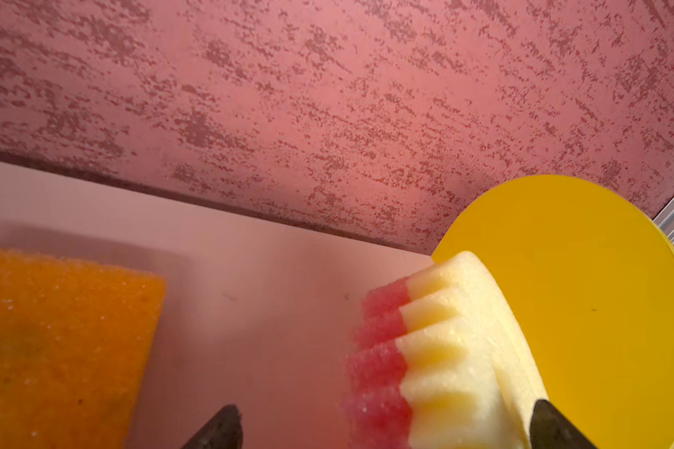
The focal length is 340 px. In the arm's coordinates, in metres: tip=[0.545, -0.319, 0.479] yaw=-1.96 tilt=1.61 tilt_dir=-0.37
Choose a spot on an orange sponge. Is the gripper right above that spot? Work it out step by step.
Orange sponge: pixel (29, 333)
Where the gripper would land: (386, 418)
Gap right in the picture ≈ -0.100 m
Gap up in the picture ≈ 0.011 m
Picture right, in the arm's axes = (cos(yaw), sin(yaw)) = (cos(-1.96), sin(-1.96)) = (-0.379, -0.925)
Picture up, in the arm's axes = (-sin(yaw), cos(yaw)) = (0.925, -0.379)
Move = gap right × picture right + gap up × picture up = -0.100 × (-0.379, -0.925) + 0.011 × (0.925, -0.379) = (0.048, 0.088) m
Goal = tip + move = (0.545, -0.319) + (0.048, 0.088) = (0.593, -0.231) m
Length of the move = √(0.048² + 0.088²) = 0.100 m
Lined up (within 0.02 m)? 0.100 ≥ 0.02, so no
